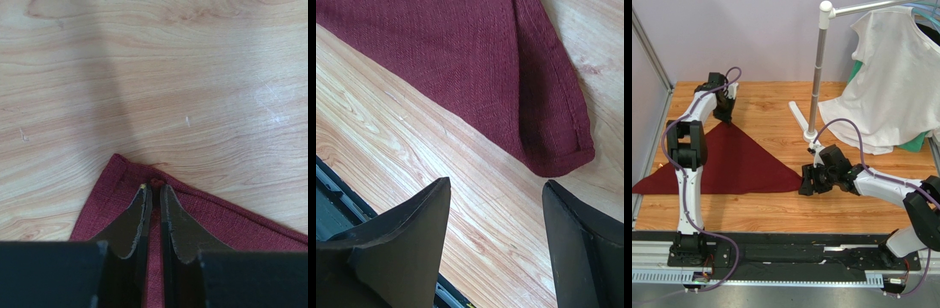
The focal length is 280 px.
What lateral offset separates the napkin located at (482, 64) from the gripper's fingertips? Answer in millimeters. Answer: 7 mm left, approximately.
